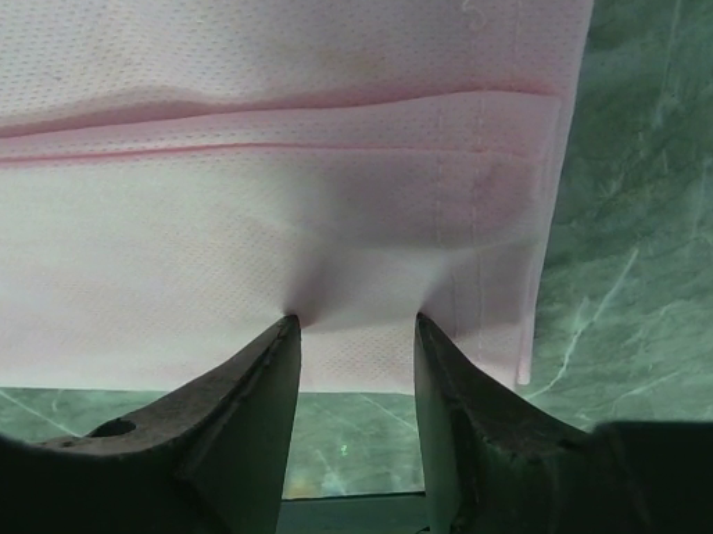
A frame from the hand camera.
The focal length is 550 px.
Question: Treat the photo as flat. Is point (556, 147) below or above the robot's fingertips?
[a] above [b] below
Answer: [a]

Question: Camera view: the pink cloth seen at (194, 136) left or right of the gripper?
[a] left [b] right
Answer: [a]

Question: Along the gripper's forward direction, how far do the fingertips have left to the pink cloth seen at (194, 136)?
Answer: 0.8 cm

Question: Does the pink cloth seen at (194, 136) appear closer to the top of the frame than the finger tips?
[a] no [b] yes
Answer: [b]

